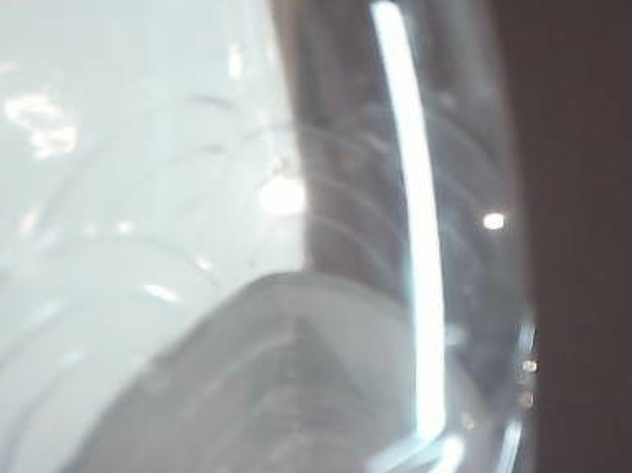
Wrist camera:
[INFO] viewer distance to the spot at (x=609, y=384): 39.7 cm
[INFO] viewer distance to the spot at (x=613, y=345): 39.6 cm
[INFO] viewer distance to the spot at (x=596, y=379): 40.0 cm
